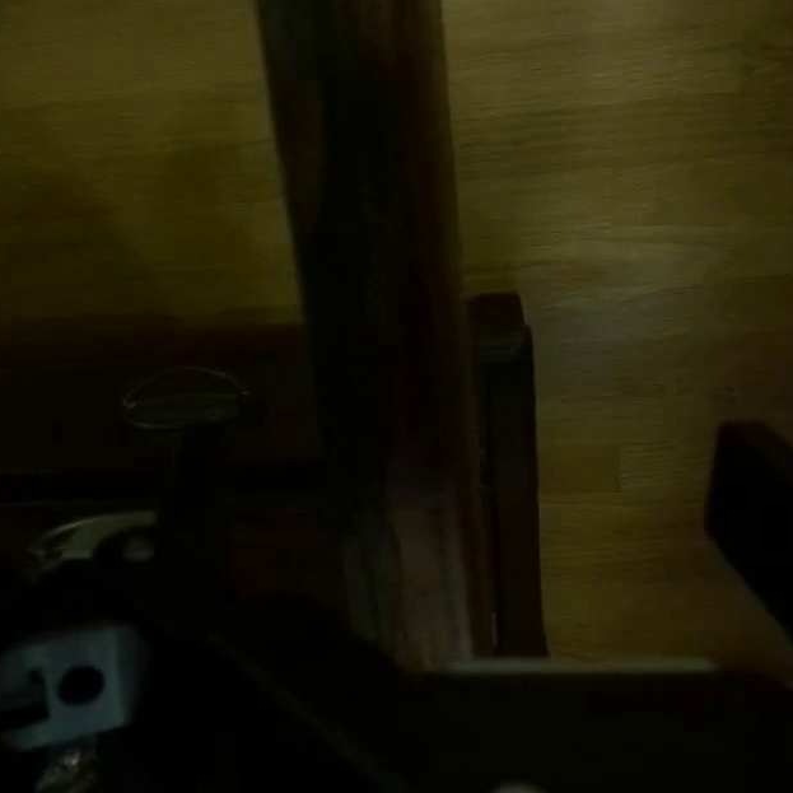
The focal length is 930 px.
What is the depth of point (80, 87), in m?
0.908
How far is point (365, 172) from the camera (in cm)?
11.7
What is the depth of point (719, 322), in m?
0.896
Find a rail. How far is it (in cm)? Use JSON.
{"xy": [373, 169], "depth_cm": 11.7}
